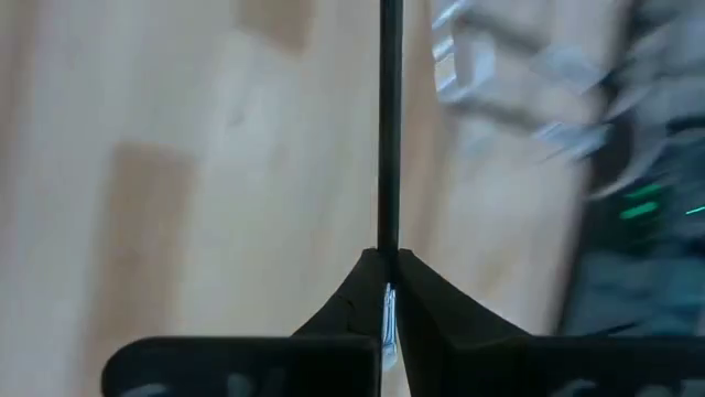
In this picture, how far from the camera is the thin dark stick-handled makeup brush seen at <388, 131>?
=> Approximately 10.2 cm
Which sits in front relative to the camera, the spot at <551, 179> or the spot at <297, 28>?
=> The spot at <297, 28>
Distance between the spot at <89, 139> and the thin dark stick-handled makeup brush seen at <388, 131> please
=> Approximately 14.5 cm
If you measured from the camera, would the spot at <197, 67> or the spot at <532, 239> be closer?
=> The spot at <197, 67>
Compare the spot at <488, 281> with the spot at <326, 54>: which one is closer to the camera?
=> The spot at <326, 54>
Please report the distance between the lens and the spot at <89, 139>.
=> Approximately 16.3 cm
